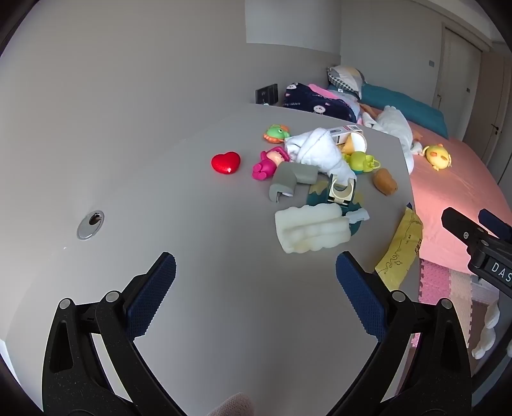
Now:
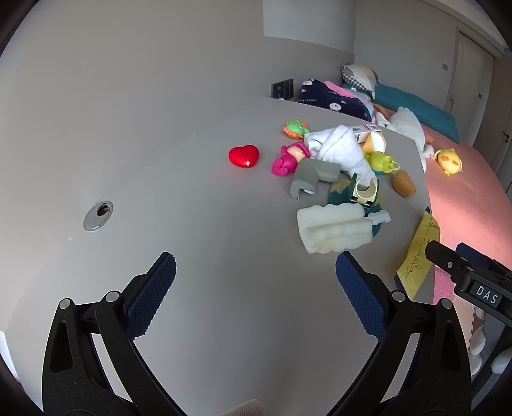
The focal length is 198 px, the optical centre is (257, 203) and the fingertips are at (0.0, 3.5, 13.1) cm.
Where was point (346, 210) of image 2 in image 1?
[323, 210]
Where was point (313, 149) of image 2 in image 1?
[291, 153]
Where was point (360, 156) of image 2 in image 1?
[338, 157]
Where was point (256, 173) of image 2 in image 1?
[237, 179]
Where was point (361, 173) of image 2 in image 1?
[338, 174]
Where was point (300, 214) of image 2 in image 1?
[278, 216]
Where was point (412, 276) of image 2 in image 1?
[393, 271]
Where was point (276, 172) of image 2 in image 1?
[256, 177]
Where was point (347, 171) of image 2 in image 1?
[325, 172]
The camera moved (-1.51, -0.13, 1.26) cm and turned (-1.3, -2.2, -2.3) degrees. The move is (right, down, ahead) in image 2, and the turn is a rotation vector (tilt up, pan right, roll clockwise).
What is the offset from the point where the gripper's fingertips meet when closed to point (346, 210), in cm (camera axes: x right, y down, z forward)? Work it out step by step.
Same point in image 1: (323, 210)
Lens distortion: too large to triangulate
Estimated depth: about 20.1 cm
Right of the camera: about 9.7 cm
Down from the camera: about 0.7 cm
Offset = (right, down, depth) - fingertips = (9.7, 0.7, 20.1) - (0.0, 3.5, 13.1) = (9.7, -2.8, 7.0) cm
Between the fingers? no
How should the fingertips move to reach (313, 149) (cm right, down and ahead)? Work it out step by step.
Same point in image 1: (291, 153)
Lens distortion: too large to triangulate
Estimated depth: about 28.2 cm
Right of the camera: about 8.4 cm
Down from the camera: about -8.1 cm
Offset = (right, down, depth) - fingertips = (8.4, -8.1, 28.2) - (0.0, 3.5, 13.1) = (8.4, -11.6, 15.1) cm
Between the fingers? no
